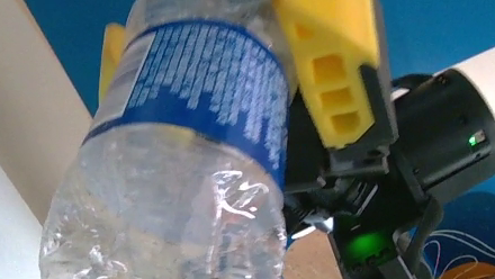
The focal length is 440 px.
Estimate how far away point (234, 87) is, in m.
0.111
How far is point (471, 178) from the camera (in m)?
0.268
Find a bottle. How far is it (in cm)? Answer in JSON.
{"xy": [164, 236], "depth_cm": 8.9}
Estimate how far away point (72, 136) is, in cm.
65.0
